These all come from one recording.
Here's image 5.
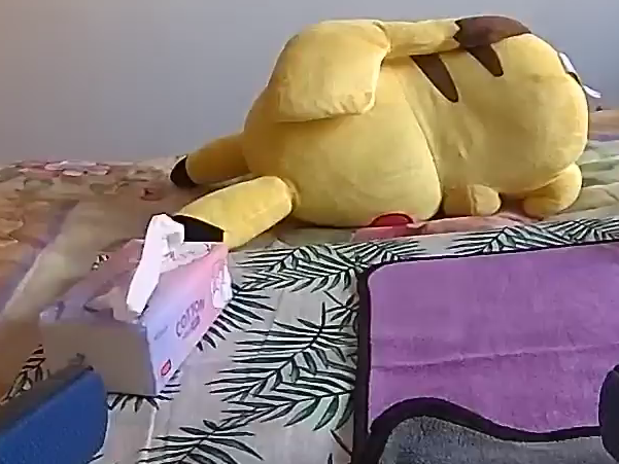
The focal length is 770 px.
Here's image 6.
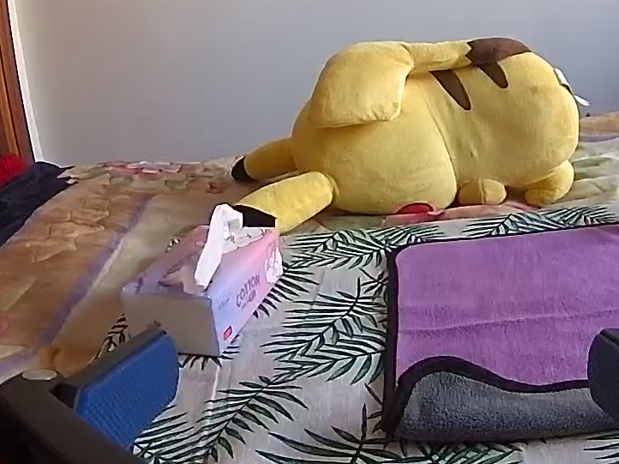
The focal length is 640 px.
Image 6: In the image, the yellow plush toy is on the right.
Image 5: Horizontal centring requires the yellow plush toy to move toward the left.
